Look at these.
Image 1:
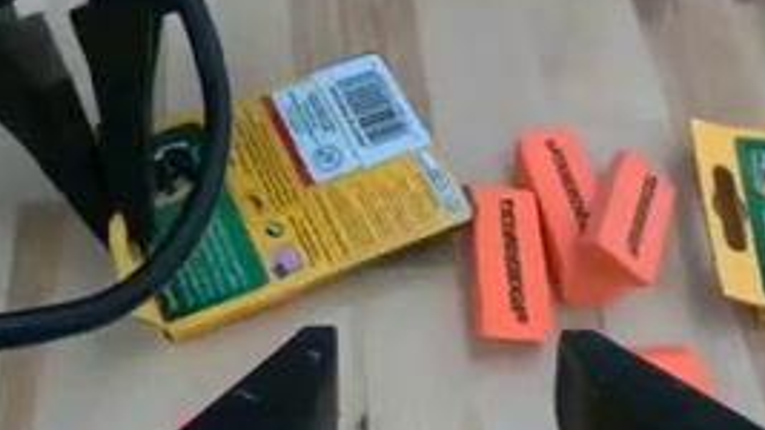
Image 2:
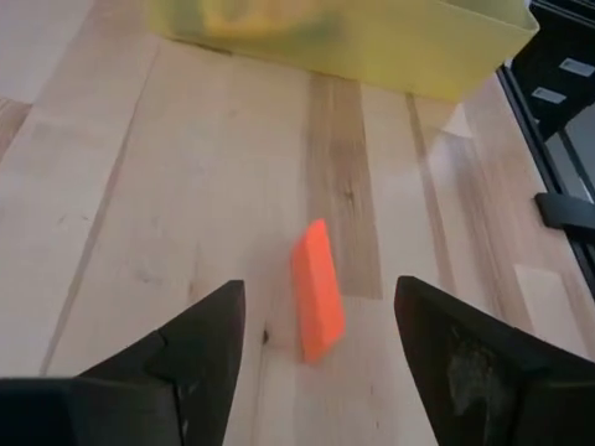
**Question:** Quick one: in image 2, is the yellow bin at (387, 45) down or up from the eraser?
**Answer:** Up.

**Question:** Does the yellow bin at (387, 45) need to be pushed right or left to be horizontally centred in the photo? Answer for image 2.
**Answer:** Left.

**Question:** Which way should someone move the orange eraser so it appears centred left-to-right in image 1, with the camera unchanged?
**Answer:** Left.

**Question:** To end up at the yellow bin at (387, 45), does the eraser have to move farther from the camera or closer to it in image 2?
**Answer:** Farther.

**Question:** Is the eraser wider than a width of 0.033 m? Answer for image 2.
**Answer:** No.

